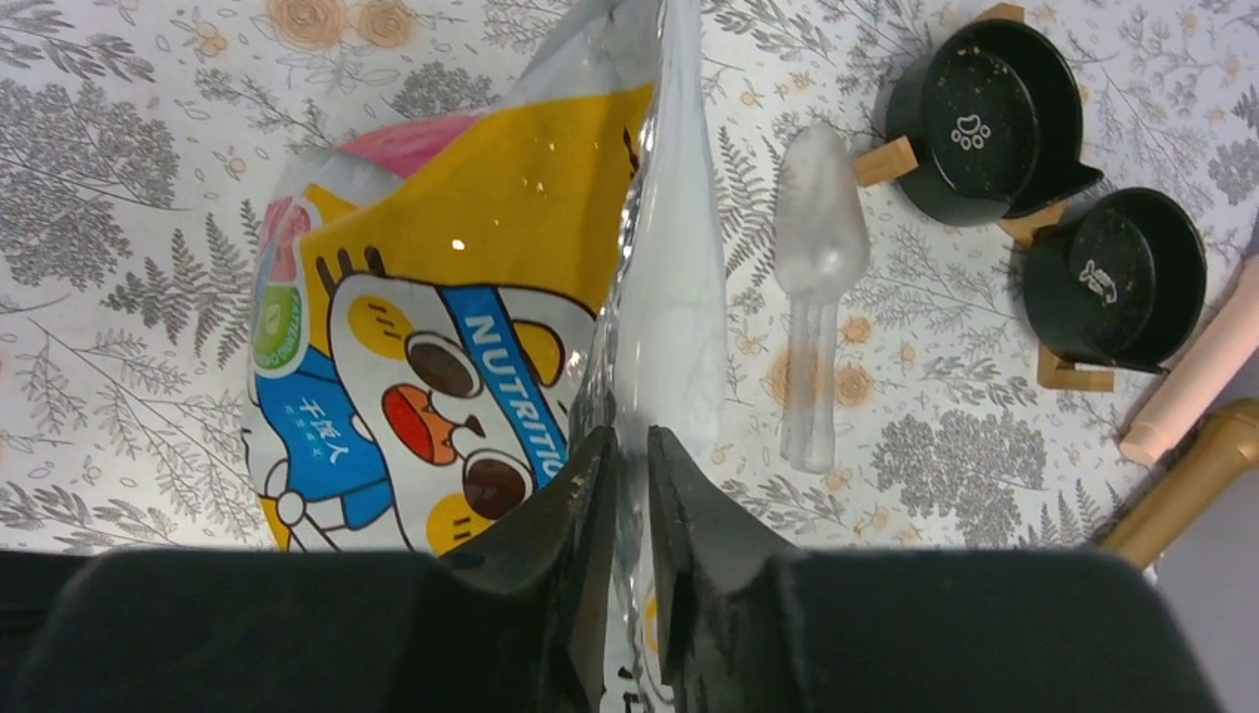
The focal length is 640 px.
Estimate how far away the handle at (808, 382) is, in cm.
43.4
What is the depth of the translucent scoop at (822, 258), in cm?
43.5
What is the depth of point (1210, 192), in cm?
52.9
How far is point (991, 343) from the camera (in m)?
0.48
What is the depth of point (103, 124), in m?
0.33
